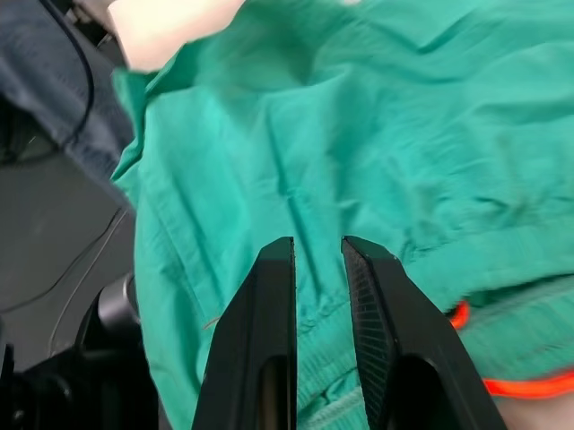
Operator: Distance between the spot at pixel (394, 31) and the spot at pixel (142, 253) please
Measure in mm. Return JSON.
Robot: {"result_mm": 218}
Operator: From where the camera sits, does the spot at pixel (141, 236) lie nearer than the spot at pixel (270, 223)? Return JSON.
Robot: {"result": false}
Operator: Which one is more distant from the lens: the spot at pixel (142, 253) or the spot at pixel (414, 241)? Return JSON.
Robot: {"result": "spot at pixel (142, 253)"}
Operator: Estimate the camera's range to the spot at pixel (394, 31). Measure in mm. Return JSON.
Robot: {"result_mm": 233}
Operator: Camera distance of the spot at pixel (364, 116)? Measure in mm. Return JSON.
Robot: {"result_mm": 208}
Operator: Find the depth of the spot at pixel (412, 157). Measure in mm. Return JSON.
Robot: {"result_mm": 183}
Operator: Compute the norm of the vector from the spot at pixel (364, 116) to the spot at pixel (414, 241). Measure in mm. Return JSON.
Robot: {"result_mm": 88}
